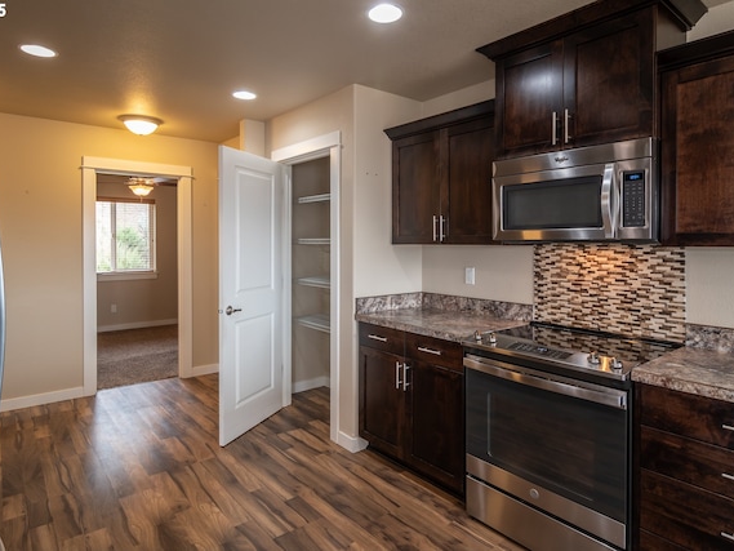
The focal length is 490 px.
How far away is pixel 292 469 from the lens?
312 centimetres

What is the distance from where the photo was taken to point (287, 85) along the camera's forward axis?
11.2 feet

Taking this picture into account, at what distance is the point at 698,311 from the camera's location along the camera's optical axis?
2339 mm

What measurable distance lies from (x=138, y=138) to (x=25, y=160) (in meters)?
0.99

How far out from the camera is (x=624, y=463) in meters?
1.96

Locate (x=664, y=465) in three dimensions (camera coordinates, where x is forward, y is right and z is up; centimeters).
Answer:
(186, 111, -71)

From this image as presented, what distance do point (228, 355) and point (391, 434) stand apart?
4.18 feet

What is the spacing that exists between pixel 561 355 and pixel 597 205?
0.69 metres

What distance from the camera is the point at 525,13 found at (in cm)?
234

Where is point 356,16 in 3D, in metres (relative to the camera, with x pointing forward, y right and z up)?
(2.37, -0.05, 1.24)

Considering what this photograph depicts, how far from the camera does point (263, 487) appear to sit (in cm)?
288

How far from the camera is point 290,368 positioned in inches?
170

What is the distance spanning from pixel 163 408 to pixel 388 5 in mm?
3577

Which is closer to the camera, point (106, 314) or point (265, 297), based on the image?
point (265, 297)

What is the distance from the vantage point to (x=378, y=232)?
3.51 m

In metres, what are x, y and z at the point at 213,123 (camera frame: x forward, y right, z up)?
(4.48, -1.40, 1.38)

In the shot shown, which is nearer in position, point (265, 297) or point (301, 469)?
point (301, 469)

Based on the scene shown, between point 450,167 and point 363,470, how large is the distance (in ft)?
6.50

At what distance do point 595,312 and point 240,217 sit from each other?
2.44 m

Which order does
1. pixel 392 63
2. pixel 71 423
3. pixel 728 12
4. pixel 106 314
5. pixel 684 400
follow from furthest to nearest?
pixel 106 314 → pixel 71 423 → pixel 392 63 → pixel 728 12 → pixel 684 400

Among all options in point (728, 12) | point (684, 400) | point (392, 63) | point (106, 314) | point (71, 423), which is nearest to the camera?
point (684, 400)

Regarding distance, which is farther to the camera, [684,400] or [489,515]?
[489,515]

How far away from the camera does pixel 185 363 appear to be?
518 centimetres
